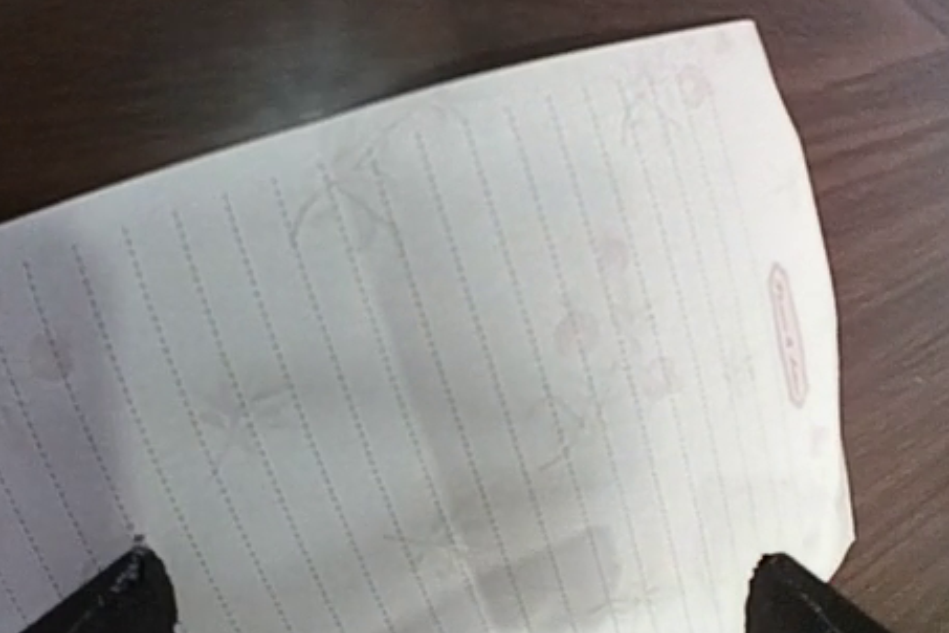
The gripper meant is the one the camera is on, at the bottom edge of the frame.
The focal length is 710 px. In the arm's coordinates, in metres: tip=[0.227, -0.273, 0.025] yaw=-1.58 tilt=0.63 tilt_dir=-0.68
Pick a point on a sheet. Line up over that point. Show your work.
Sheet: pixel (449, 378)
Where the gripper would land: (412, 557)
Gap right in the image ≈ 0.006 m
Gap up in the image ≈ 0.031 m
Image right, in the arm's axes = (cos(yaw), sin(yaw)) = (cos(-1.58), sin(-1.58)) = (-0.009, -1.000)
Image up, in the arm's axes = (-sin(yaw), cos(yaw)) = (1.000, -0.009)
Move = gap right * image right + gap up * image up = 0.006 * (-0.009, -1.000) + 0.031 * (1.000, -0.009) = (0.031, -0.006) m
Goal = tip + move = (0.227, -0.273) + (0.031, -0.006) = (0.258, -0.279) m
Length of the move = sqrt(0.031^2 + (-0.006)^2) = 0.032 m
Lined up before moving (within 0.02 m)? 0.032 >= 0.02, so no
